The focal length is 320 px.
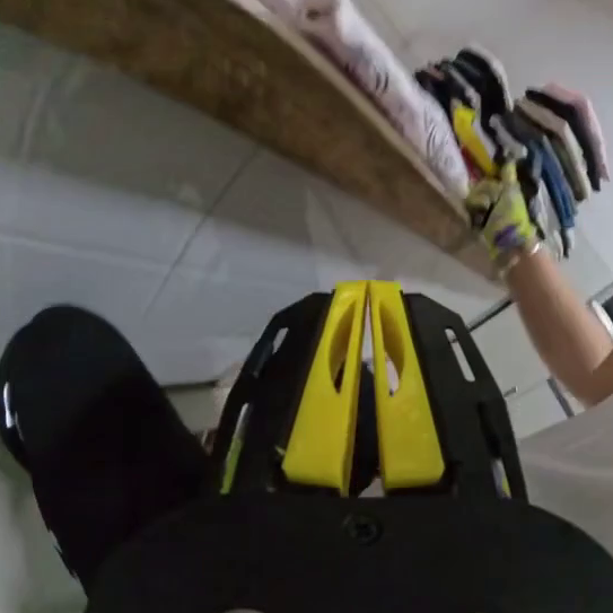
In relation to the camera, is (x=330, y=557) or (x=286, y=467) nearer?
(x=330, y=557)

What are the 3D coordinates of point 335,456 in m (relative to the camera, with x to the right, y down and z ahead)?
(0.005, 0.033, 0.067)

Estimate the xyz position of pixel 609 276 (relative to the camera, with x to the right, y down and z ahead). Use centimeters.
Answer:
(165.0, -14.4, 120.7)

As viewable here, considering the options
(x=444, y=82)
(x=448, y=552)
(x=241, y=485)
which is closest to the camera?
(x=448, y=552)

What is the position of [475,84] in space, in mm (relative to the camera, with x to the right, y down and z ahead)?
(537, -759, 797)

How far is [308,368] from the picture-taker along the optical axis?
3.42 inches

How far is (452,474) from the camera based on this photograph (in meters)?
0.06

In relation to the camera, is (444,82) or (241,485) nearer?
(241,485)

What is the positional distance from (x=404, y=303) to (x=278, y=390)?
5.3cm

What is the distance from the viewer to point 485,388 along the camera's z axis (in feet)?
0.24

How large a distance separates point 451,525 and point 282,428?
43 millimetres

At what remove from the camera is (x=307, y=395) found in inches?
3.15

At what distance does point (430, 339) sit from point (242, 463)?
62 mm

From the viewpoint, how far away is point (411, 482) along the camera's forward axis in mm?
60

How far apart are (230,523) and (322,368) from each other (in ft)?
0.15

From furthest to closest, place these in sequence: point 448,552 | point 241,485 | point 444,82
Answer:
point 444,82 → point 241,485 → point 448,552

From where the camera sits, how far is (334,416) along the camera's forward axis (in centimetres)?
7.5

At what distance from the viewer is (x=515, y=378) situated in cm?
128.9

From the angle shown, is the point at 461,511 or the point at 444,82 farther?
the point at 444,82

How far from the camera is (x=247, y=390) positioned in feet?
0.28

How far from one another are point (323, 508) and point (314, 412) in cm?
2.6

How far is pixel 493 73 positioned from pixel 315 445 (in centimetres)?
123.7

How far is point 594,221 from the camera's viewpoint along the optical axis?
1256 millimetres
